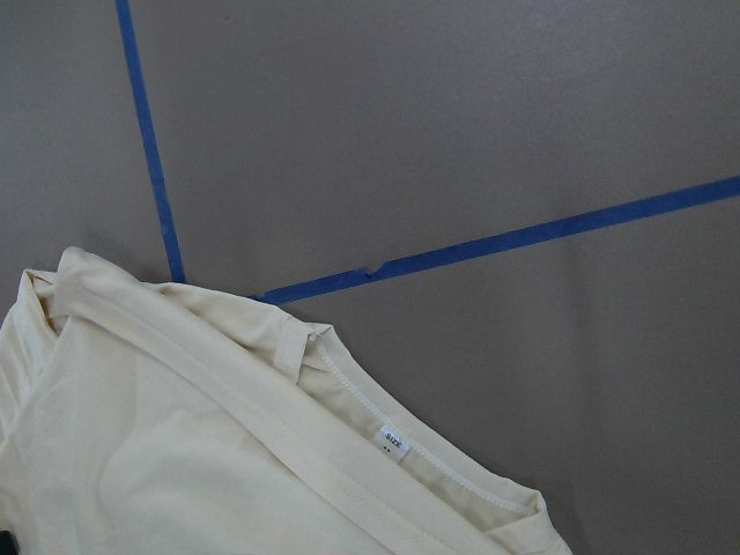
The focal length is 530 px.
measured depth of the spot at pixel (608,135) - 11.4 inches.
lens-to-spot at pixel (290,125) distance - 13.2 inches.
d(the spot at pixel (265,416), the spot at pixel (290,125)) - 7.2 inches.
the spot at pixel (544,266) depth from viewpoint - 11.7 inches.
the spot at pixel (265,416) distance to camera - 13.0 inches.
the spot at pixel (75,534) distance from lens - 14.4 inches.
